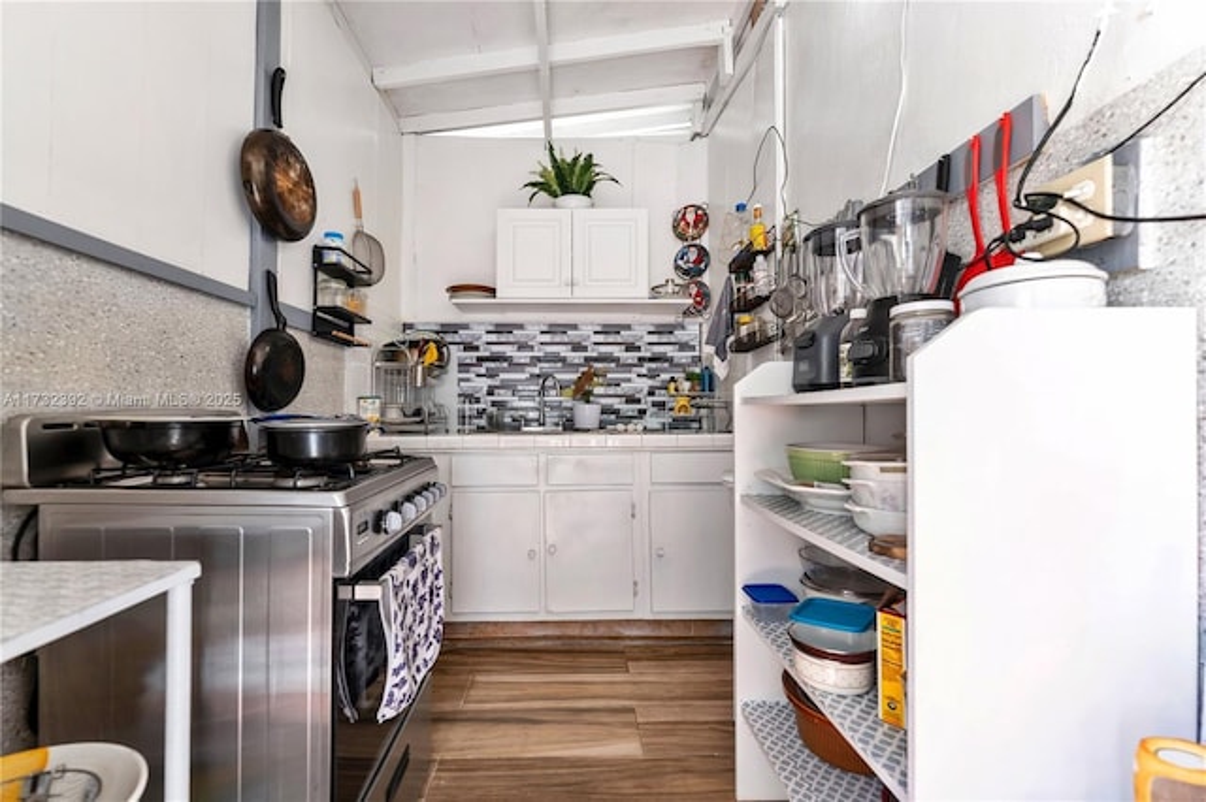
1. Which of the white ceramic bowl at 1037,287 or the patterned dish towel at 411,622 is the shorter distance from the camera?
Going with the white ceramic bowl.
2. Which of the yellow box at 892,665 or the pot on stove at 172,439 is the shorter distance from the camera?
Going with the yellow box.
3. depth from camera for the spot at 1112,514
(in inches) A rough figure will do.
I'd estimate 38 inches.
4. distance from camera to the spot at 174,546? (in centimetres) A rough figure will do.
Close to 124 centimetres.
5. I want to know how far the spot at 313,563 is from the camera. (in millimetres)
About 1217 millimetres from the camera.
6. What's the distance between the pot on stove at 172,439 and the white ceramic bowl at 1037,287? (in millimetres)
It's about 1593 millimetres.
